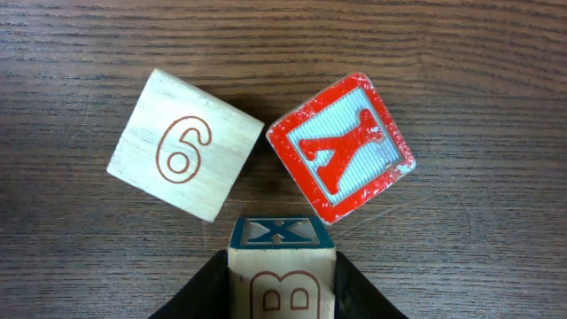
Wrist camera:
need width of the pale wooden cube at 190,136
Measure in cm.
3.0
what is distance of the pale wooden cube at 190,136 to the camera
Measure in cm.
7.2
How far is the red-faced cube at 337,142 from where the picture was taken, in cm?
7.4
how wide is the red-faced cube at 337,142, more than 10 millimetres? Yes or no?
yes
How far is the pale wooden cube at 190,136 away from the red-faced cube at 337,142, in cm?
3.7
